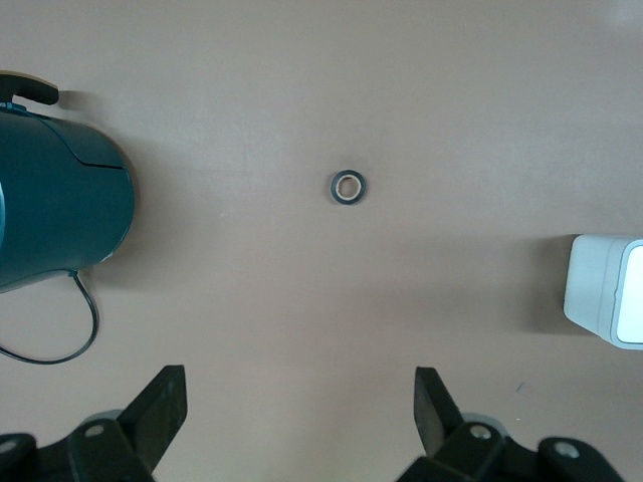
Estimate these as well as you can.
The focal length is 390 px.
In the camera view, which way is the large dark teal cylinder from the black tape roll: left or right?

left

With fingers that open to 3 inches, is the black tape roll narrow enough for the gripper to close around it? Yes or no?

Yes

